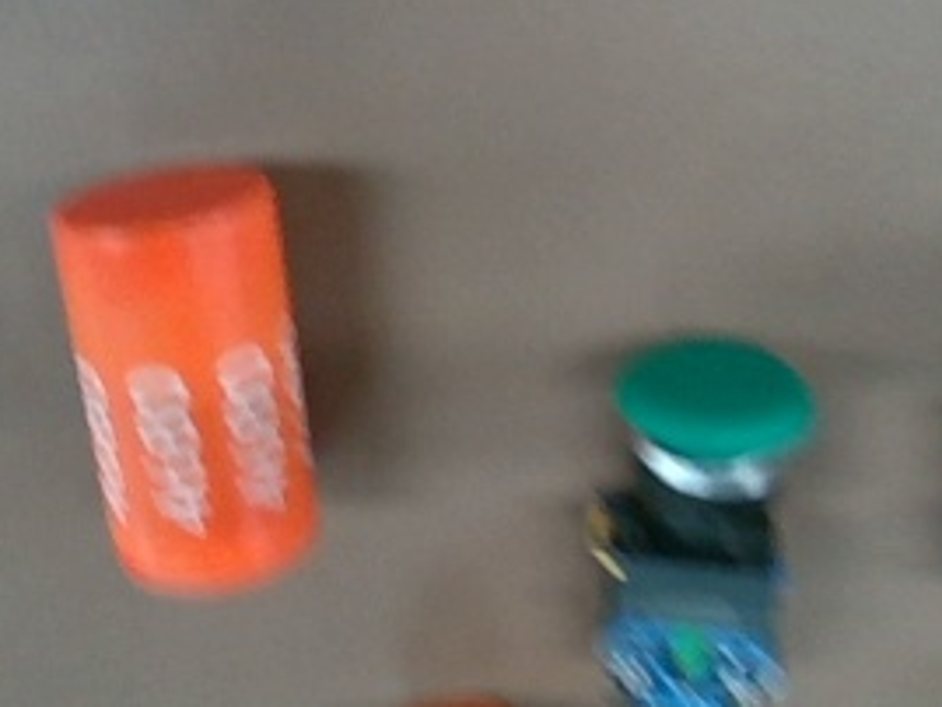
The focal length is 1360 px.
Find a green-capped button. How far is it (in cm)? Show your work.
Position in the image: (712, 400)
Endpoints: (618, 400), (814, 400)
Span in the image = 814 − 618 = 196 px
True span ≈ 3.8 cm
Depth = focal length × true span ÷ span in the image = 1360 × 3.8 ÷ 196 = 26.4 cm
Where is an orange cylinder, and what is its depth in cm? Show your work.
Position in the image: (166, 257)
Endpoints: (85, 401), (295, 362)
Span in the image = √((295 − 85)² + (401 − 362)²) = 214 px
True span ≈ 4.4 cm
Depth = focal length × true span ÷ span in the image = 1360 × 4.4 ÷ 214 = 28.0 cm
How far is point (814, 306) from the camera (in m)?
0.279
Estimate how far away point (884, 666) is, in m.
0.305
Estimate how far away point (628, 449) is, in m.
0.301
